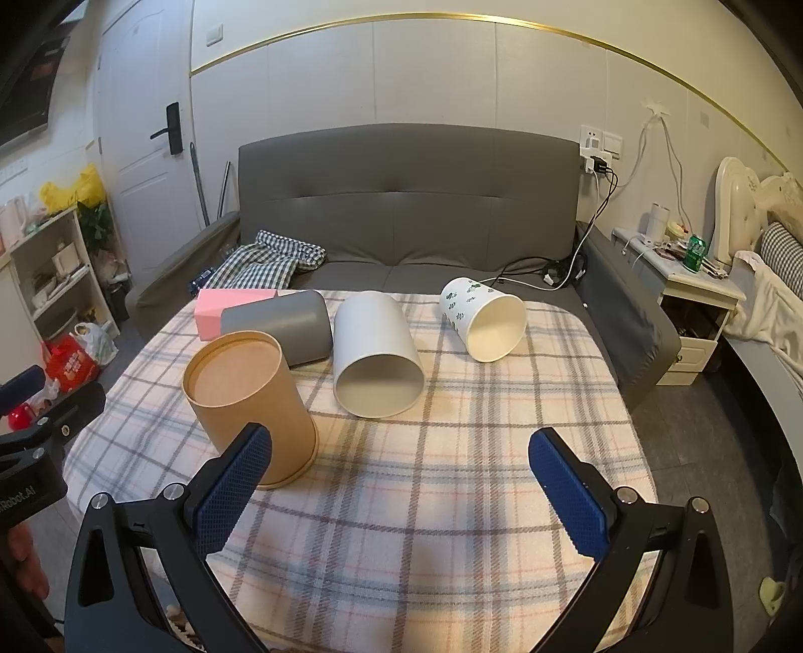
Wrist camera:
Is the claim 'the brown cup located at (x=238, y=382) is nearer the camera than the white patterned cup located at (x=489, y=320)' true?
Yes

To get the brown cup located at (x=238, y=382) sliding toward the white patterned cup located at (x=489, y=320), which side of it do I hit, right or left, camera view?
Left

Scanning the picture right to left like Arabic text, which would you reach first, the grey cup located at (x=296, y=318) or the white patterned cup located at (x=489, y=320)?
The white patterned cup

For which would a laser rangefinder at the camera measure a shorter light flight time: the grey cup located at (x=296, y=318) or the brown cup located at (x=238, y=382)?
The brown cup

